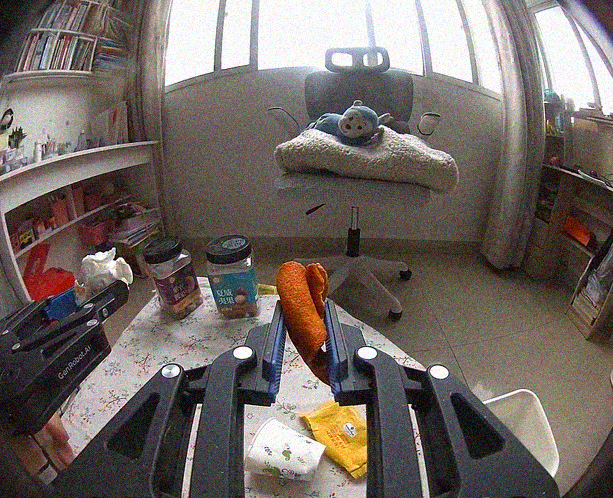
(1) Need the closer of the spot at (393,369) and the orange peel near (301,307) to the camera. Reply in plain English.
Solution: Between the spot at (393,369) and the orange peel near (301,307), the lens is nearest to the spot at (393,369).
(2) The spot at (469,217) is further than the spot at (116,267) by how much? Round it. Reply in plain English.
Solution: Subtracting the depth of the spot at (116,267) from that of the spot at (469,217) gives 110 centimetres.
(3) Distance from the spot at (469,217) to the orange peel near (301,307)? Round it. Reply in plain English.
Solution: The vector from the orange peel near (301,307) to the spot at (469,217) has a length of 154 centimetres.
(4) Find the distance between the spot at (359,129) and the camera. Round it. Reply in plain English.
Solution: Along the camera's viewing axis, the spot at (359,129) is 62 centimetres out.
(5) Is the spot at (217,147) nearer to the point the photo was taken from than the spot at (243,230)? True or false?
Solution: true
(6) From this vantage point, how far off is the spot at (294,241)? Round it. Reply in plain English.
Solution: Seen from the camera, the spot at (294,241) lies at a depth of 138 centimetres.
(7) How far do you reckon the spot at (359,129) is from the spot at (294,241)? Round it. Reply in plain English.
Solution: The spot at (359,129) and the spot at (294,241) sit about 86 centimetres from each other.
